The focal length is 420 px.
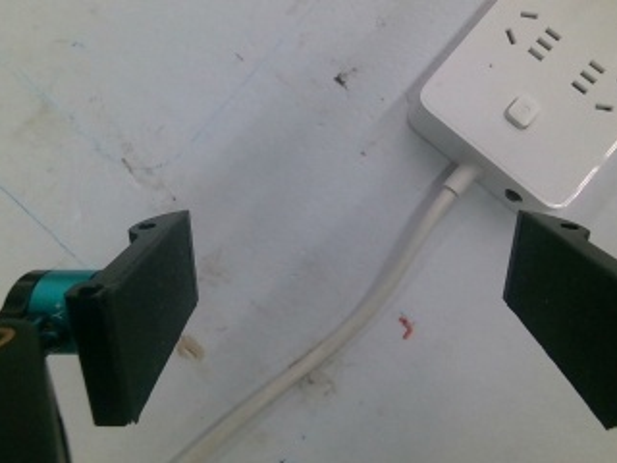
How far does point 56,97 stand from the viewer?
0.790 feet

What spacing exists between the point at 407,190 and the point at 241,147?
0.092 metres

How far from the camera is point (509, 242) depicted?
0.215 m

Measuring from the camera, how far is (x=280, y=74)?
232mm

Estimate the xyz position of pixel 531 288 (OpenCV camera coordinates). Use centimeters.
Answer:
(5.4, 1.4, 10.0)

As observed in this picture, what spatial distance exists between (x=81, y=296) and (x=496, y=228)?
200mm

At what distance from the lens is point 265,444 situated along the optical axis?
21.4cm

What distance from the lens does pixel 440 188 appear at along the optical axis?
0.220 m

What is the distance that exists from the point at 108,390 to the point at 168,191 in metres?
0.170

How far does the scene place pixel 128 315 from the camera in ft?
0.246

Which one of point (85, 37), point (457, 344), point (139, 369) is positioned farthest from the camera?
point (85, 37)

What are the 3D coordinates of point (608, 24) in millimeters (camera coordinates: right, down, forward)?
(141, -97, 193)

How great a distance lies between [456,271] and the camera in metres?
0.215

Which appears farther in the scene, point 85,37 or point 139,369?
point 85,37

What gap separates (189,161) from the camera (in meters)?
0.231

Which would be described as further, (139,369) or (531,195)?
(531,195)

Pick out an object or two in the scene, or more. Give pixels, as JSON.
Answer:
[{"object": "cord", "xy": [369, 309]}]

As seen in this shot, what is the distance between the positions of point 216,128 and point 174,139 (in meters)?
0.025
